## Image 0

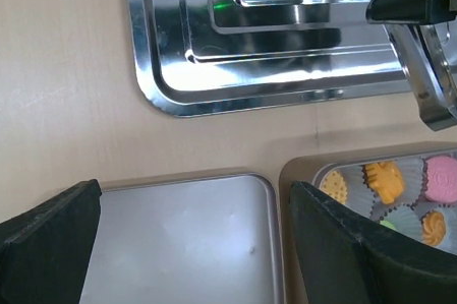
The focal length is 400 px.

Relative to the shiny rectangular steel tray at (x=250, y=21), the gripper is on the left.
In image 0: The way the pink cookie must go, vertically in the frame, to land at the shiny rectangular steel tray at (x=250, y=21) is up.
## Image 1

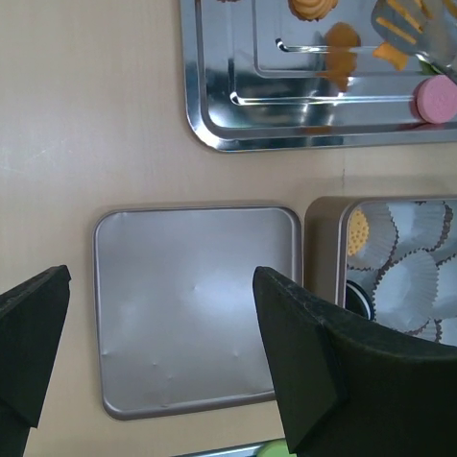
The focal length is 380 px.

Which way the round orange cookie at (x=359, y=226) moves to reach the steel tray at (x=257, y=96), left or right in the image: left.
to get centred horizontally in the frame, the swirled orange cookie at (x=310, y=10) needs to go left.
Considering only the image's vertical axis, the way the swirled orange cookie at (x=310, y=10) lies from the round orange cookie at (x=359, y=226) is up.
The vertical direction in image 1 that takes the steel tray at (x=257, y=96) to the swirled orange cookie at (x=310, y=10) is up.
